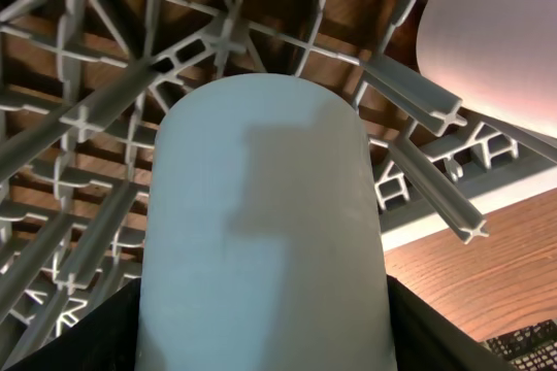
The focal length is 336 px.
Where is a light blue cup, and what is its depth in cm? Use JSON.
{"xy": [260, 227], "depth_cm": 7.0}
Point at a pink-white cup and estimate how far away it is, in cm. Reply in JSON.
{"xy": [518, 62], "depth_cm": 11.3}
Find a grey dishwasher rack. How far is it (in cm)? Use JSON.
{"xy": [40, 134], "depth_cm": 15.1}
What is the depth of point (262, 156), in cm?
7.6
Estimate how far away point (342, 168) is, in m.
0.082
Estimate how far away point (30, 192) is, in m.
0.225
